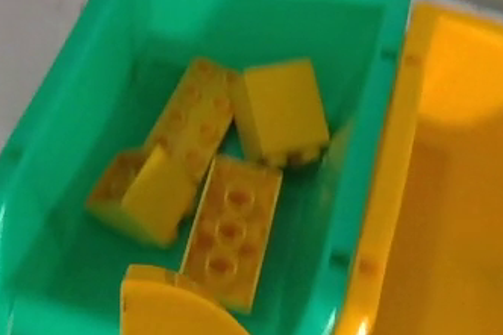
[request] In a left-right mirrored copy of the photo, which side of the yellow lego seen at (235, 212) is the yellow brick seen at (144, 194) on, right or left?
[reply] right
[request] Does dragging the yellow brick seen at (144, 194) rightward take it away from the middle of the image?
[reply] no
